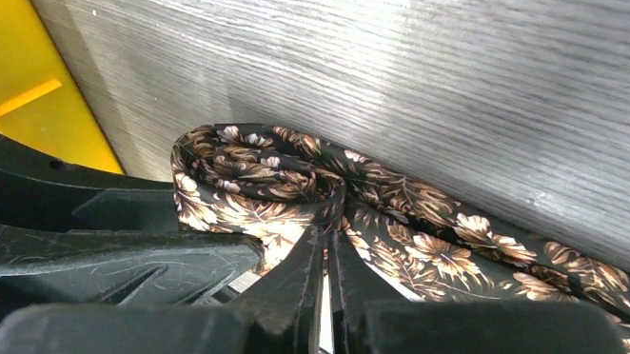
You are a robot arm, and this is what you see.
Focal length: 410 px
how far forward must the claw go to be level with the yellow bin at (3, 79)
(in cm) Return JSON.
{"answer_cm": 9.7}
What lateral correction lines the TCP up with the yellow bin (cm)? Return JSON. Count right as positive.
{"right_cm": -16.8}
